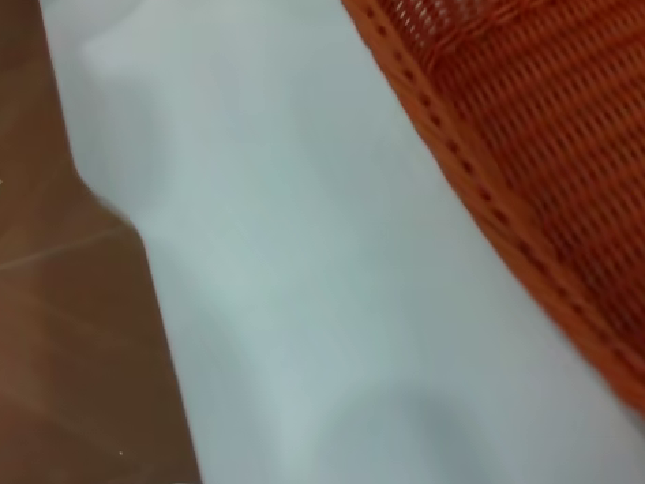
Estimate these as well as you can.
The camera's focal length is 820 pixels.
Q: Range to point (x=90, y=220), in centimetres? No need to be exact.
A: 43
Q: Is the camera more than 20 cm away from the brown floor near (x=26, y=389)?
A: yes
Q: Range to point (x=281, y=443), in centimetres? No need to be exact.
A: 36
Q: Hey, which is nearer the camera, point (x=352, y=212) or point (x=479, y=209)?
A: point (x=479, y=209)
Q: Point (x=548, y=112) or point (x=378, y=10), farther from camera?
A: point (x=548, y=112)
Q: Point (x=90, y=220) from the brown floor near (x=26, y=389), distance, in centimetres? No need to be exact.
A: 9
